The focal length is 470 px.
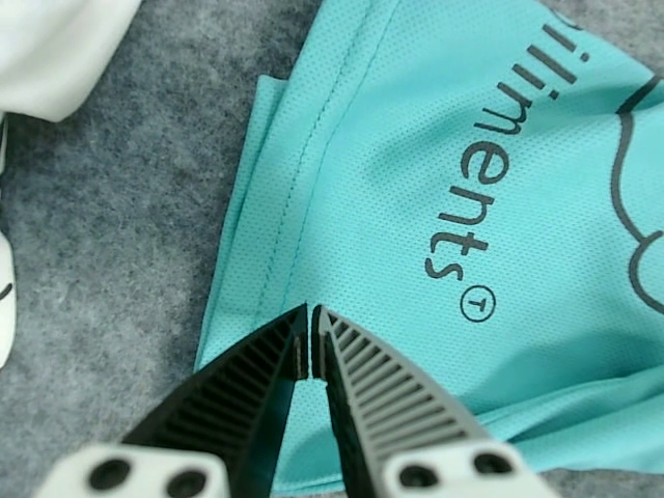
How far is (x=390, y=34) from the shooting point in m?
0.13

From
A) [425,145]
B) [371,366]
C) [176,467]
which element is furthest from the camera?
[425,145]

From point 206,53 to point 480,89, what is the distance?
79 millimetres

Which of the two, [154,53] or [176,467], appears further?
[154,53]

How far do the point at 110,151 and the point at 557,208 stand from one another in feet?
0.43

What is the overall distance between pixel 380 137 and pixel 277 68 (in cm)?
3.5

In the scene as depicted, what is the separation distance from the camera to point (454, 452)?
7.5cm

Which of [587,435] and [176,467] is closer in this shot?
[176,467]

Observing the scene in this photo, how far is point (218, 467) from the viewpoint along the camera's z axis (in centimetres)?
7.2

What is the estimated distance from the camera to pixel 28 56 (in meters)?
0.10

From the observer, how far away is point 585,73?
0.463ft

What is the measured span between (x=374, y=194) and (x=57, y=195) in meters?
0.09

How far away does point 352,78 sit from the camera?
13.0cm

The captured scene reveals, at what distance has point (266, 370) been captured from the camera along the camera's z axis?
0.340ft

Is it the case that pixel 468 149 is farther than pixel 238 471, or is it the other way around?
pixel 468 149

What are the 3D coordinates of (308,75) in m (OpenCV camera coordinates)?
(-0.004, -0.046, 0.129)

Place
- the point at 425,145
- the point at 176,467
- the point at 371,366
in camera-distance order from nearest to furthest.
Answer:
the point at 176,467
the point at 371,366
the point at 425,145

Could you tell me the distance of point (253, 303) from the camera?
0.442 ft

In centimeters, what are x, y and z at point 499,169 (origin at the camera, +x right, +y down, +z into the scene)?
(5.2, -2.2, 14.1)

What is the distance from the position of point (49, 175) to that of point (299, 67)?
75mm

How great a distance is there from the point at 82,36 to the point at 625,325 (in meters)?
0.17

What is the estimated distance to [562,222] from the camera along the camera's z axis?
0.476 feet

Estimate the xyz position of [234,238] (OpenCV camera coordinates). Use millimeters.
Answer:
(-25, -2, 133)
